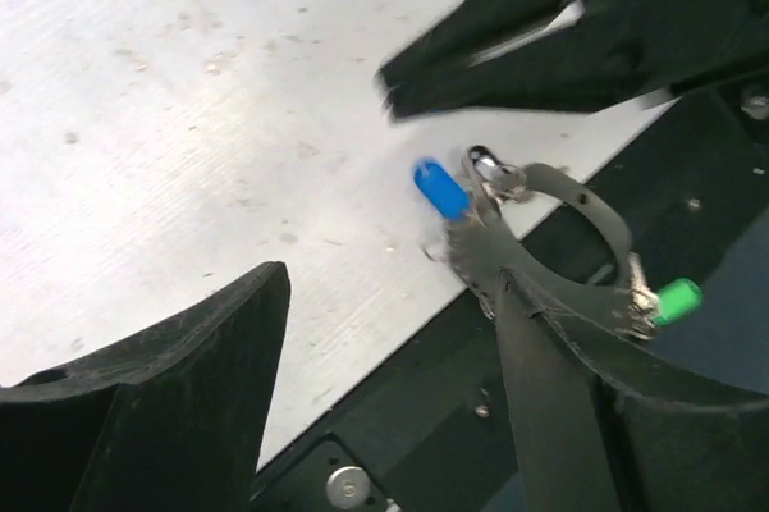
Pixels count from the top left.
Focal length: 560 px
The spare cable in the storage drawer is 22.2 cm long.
How far apart are the jaw tips and the point at pixel x=677, y=301? Round it.
Something like 36 cm.
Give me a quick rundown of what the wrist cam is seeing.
Dark gripper fingers reach in from the bottom edge, and another dark pointed tool comes in from the upper right. Between them is a grey curved part with metal fittings and blue and green tips, lying over the edge of a scuffed pale surface. Beyond that edge is a dark area with some screws or bolts.
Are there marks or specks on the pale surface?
Yes, quite a few.
Determine if the point at pixel x=440, y=187 is positioned left of the end effector. Reply YES or NO.
NO
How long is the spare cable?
The spare cable is 22.2 cm long.
Along the viewing direction, how far away is the point at pixel x=440, y=187? Round it.
Looks like 38 cm.
